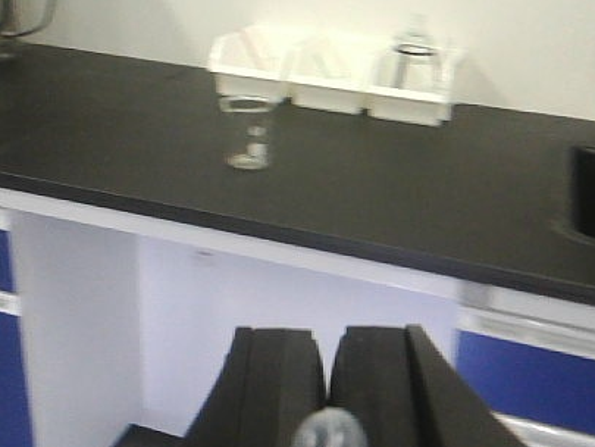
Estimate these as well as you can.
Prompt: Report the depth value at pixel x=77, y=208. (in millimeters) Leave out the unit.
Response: 996

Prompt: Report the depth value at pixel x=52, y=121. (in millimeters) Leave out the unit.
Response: 1236

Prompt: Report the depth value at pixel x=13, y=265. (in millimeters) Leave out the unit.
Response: 1109

